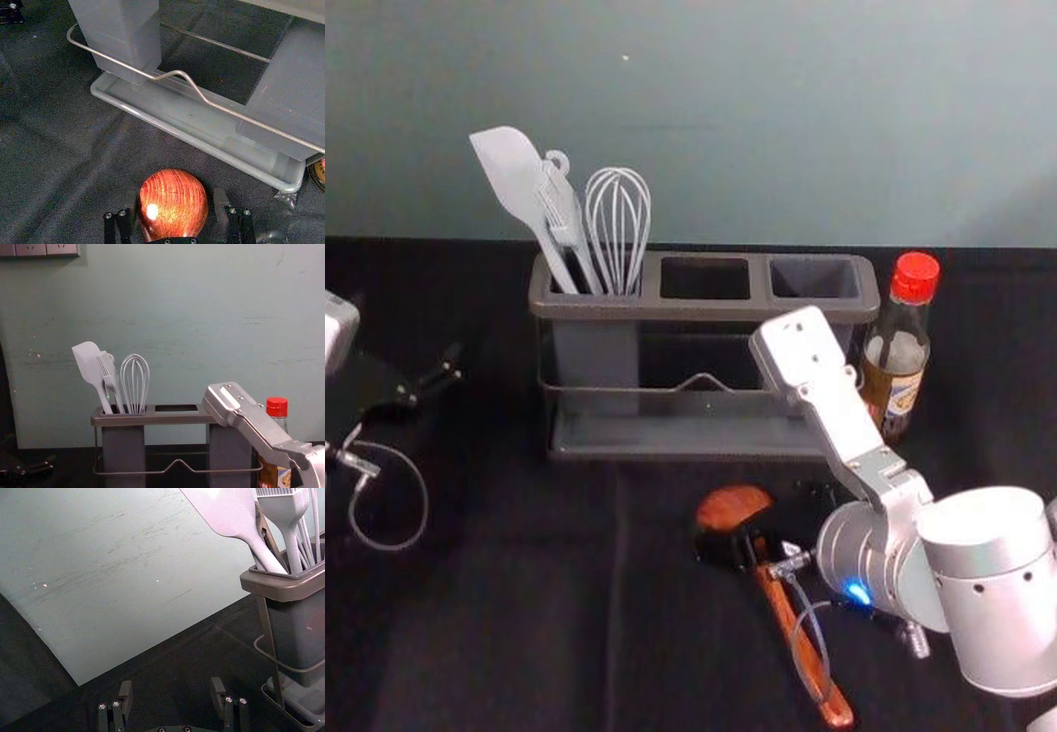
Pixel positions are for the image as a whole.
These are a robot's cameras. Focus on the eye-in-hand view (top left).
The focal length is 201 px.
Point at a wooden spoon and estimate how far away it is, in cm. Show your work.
Location: (175, 204)
Edges: (139, 206), (207, 200)
Span in the image = √((207 - 139)² + (206 - 200)²) = 68 px
Actual span ≈ 6.0 cm
Depth = focal length · actual span / span in the image = 201 · 6.0 / 68 = 17.7 cm
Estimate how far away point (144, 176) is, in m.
0.202
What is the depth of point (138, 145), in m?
0.217
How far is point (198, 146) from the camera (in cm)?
20.0
